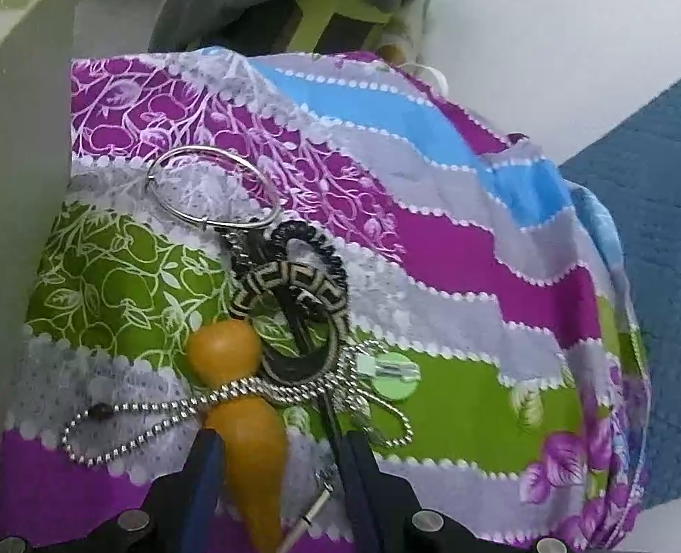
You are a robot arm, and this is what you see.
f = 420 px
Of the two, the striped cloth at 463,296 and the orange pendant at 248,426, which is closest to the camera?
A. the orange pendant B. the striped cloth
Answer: A.
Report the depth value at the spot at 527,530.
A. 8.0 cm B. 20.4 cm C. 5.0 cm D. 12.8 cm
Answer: B.
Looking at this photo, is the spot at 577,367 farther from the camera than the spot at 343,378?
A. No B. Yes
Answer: B.
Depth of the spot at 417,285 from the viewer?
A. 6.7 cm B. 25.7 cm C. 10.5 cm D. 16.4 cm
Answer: B.
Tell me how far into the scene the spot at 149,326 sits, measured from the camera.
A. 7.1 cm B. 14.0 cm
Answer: B.
